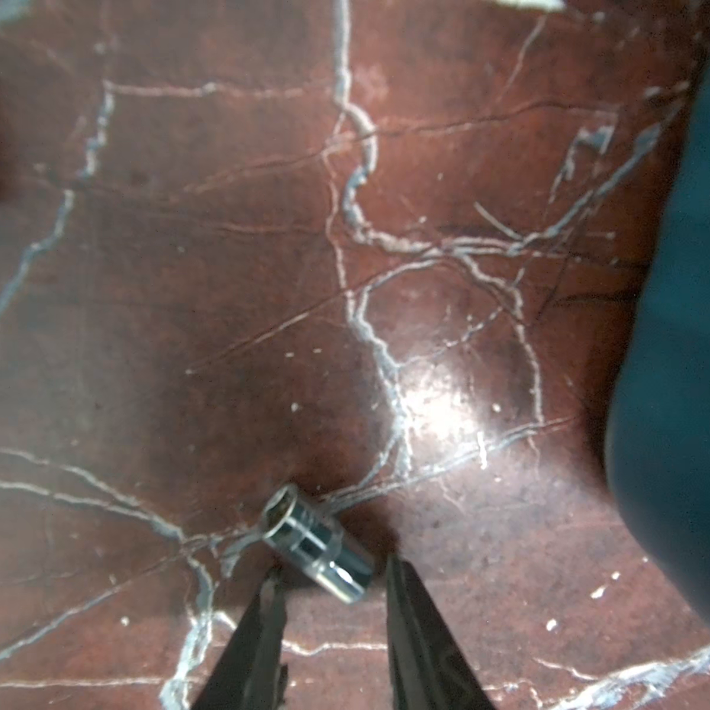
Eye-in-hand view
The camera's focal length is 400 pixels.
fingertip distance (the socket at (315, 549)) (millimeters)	16
